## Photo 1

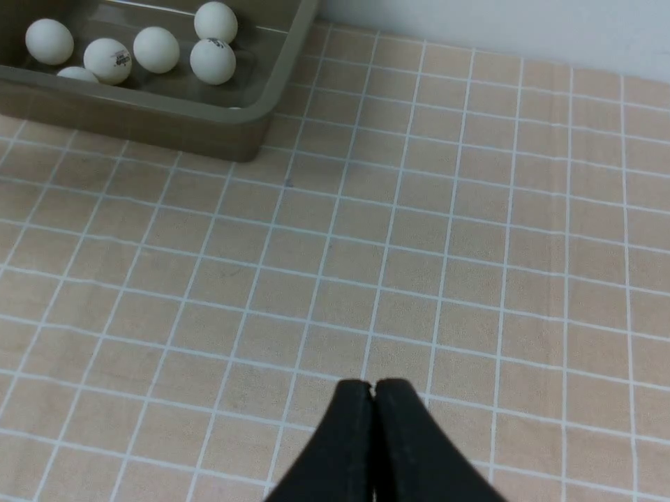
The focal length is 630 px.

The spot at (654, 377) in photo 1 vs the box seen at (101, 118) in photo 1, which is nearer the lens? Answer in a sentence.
Between the box seen at (101, 118) in photo 1 and the spot at (654, 377) in photo 1, the nearer to the camera turns out to be the spot at (654, 377) in photo 1.
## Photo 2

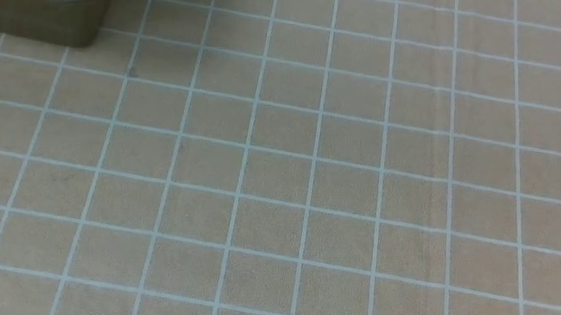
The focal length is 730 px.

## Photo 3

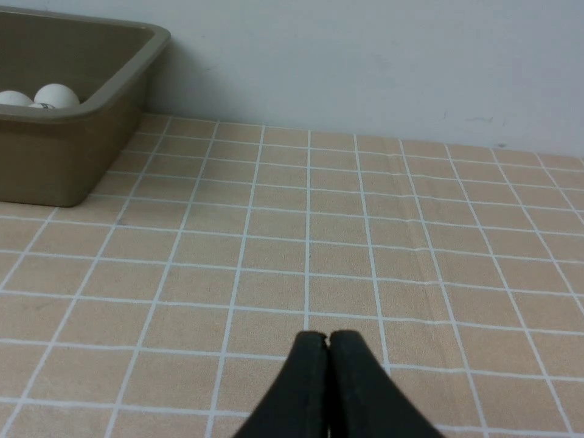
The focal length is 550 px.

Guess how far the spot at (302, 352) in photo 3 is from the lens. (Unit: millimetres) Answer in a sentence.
The depth at the spot at (302, 352) in photo 3 is 103 mm.
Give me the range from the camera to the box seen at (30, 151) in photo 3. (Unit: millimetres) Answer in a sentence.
The camera sees the box seen at (30, 151) in photo 3 at a depth of 387 mm.
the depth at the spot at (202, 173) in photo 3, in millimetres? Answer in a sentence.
The image puts the spot at (202, 173) in photo 3 at a depth of 492 mm.
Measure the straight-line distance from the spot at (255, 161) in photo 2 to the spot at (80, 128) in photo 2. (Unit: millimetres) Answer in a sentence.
As the crow flies, the spot at (255, 161) in photo 2 to the spot at (80, 128) in photo 2 is 124 mm.
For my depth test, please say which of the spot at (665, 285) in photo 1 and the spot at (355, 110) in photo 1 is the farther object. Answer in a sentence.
Of the pair the spot at (665, 285) in photo 1 and the spot at (355, 110) in photo 1, the one farther out is the spot at (355, 110) in photo 1.
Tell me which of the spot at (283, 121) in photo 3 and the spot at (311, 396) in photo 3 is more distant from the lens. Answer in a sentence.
As for the spot at (283, 121) in photo 3 and the spot at (311, 396) in photo 3, the farther away is the spot at (283, 121) in photo 3.
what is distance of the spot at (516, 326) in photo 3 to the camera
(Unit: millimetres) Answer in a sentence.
The spot at (516, 326) in photo 3 has a depth from the camera of 357 mm.
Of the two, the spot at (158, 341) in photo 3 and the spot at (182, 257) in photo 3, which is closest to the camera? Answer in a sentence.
Of the spot at (158, 341) in photo 3 and the spot at (182, 257) in photo 3, nearest the camera position is the spot at (158, 341) in photo 3.
